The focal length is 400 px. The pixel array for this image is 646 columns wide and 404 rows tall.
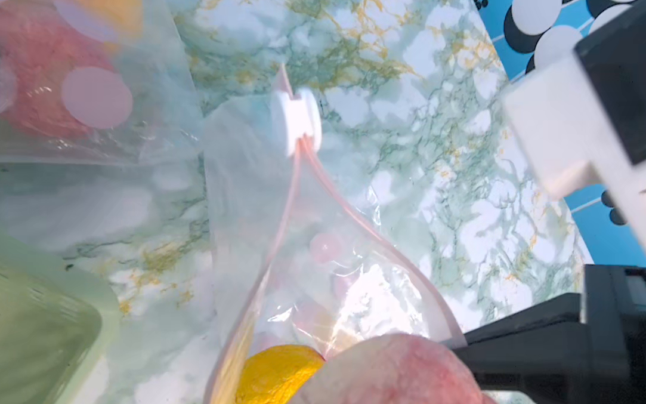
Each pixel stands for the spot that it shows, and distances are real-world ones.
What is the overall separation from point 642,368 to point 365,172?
32.0cm

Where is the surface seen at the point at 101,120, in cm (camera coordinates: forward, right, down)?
(21.8, -10.4, -3.6)

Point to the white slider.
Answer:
(296, 117)

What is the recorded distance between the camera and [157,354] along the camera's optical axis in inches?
11.03

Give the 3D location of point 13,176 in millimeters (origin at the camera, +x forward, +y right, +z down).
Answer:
(281, -184, -13)

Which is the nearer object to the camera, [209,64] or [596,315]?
[596,315]

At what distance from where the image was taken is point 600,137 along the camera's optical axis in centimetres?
8.4

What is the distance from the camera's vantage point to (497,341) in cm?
12.4

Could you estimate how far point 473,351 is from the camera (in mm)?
125

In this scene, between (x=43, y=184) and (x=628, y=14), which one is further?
(x=43, y=184)

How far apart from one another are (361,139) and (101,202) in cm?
23.1

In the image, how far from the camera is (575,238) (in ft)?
1.796

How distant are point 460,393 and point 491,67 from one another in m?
0.597

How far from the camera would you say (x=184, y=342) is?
0.947 feet

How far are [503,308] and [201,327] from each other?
12.91 inches

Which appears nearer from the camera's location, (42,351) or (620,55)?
(620,55)

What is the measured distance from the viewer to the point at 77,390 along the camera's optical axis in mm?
194

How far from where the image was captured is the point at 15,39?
0.210 metres
